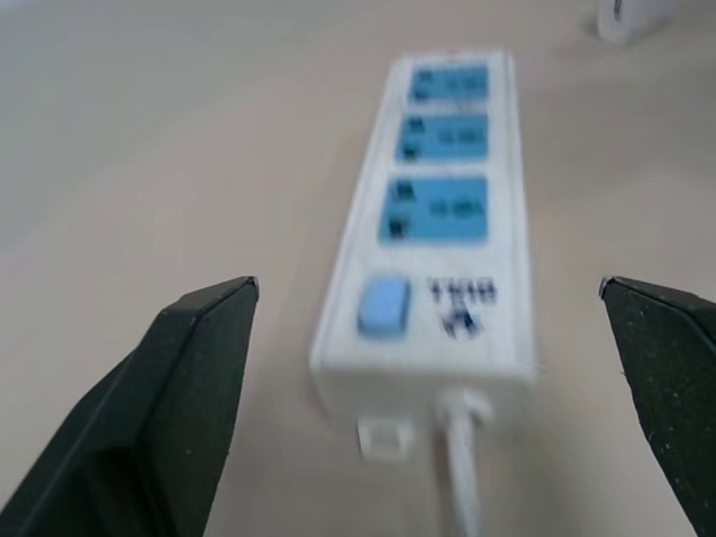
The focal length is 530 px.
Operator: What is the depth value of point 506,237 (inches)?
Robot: Around 5.6 inches.
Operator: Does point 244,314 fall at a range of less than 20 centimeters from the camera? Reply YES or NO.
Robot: YES
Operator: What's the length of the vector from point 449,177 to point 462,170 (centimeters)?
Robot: About 0.5 centimeters.
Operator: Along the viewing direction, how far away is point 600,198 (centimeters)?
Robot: Approximately 19.5 centimeters.
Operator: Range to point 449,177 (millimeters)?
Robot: The depth is 163 millimeters.
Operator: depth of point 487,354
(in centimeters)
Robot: 11.7 centimeters, roughly.
